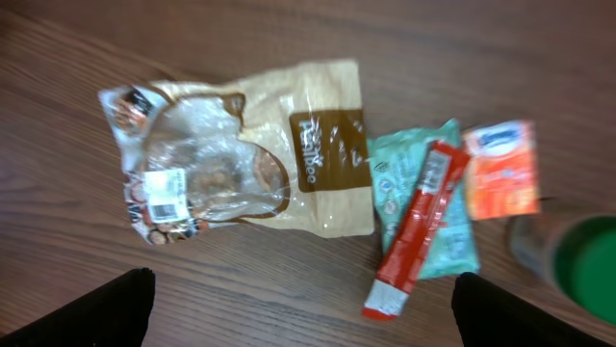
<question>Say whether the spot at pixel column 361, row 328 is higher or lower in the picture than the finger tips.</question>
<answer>lower</answer>
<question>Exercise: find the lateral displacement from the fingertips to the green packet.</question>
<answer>7.8 centimeters to the right</answer>
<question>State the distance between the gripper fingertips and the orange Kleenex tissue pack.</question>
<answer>22.2 centimeters</answer>
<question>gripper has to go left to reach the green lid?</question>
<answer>no</answer>
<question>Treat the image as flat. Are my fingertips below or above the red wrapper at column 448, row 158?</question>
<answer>below</answer>
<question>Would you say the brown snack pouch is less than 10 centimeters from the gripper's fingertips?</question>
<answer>no</answer>
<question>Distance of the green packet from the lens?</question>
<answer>26.4 centimeters</answer>
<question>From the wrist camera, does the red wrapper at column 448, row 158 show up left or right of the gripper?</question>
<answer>right</answer>
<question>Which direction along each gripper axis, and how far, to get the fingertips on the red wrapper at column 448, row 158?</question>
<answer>11.3 centimeters to the right, then 2.2 centimeters down, then 15.9 centimeters forward</answer>
